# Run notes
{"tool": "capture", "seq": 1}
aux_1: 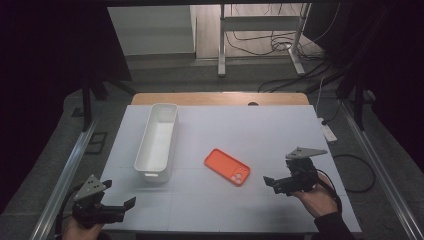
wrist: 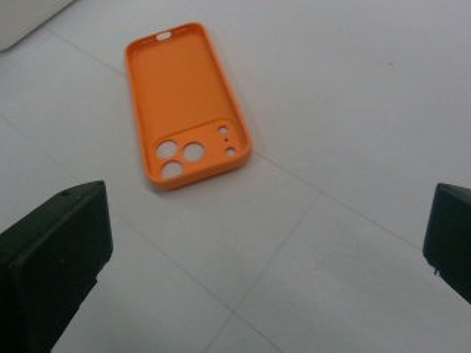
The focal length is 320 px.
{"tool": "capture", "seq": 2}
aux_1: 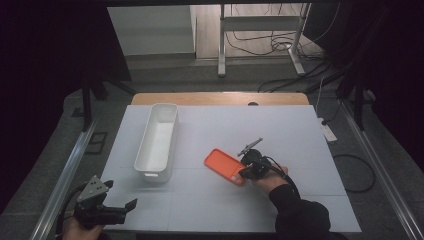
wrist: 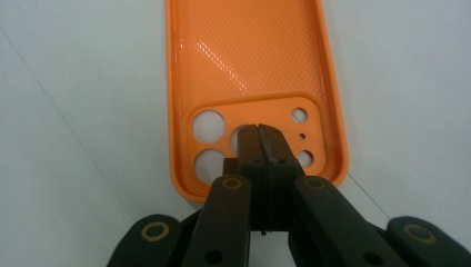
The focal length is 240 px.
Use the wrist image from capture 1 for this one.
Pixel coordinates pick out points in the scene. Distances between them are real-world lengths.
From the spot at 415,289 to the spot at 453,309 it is 20 mm.
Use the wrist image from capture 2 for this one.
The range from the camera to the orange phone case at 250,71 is 120 mm.
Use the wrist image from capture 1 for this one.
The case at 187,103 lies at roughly 253 mm from the camera.
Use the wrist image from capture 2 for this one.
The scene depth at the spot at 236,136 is 116 mm.
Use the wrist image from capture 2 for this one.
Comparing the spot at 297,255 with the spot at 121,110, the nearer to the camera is the spot at 297,255.
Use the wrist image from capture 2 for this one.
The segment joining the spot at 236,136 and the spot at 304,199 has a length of 57 mm.
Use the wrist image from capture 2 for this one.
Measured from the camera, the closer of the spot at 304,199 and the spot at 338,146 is the spot at 304,199.
